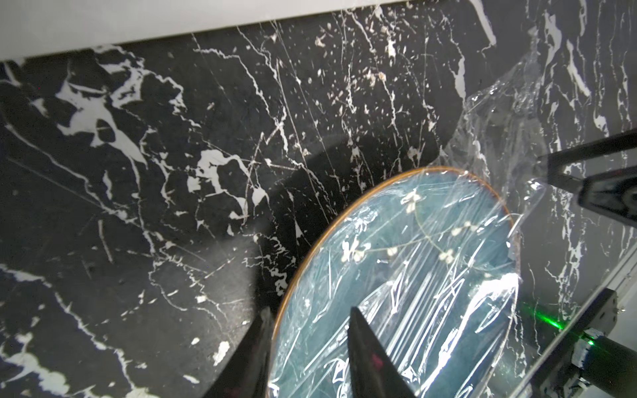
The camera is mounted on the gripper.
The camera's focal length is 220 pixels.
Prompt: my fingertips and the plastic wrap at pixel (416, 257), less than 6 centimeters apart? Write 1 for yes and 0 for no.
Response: 0

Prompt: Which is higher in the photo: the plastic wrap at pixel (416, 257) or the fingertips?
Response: the plastic wrap at pixel (416, 257)

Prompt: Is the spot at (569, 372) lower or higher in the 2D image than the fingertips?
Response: lower

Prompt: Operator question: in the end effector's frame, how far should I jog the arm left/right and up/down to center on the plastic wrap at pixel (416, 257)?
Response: right by 7.8 centimeters, down by 2.6 centimeters

